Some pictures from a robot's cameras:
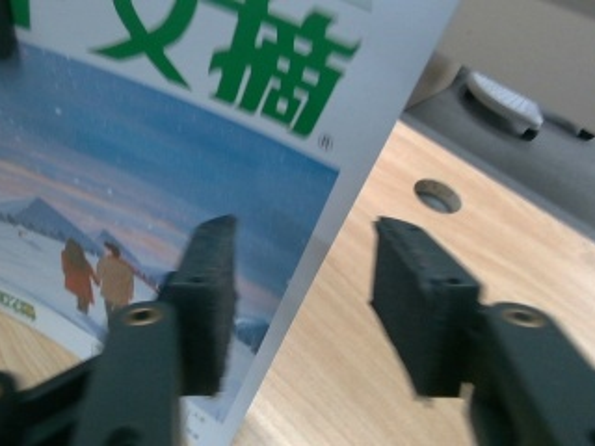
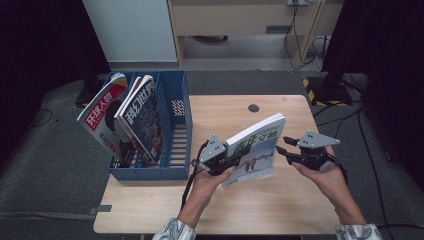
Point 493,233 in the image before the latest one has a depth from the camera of 398 mm.
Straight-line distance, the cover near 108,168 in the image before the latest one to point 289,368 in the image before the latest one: 178 mm.
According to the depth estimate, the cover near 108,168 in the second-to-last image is 131 mm from the camera.
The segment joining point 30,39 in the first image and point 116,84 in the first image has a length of 27 mm.
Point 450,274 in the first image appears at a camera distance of 77 mm.
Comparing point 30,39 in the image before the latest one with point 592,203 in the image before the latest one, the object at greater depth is point 592,203 in the image before the latest one.
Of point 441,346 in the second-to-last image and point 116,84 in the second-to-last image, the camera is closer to point 441,346 in the second-to-last image.
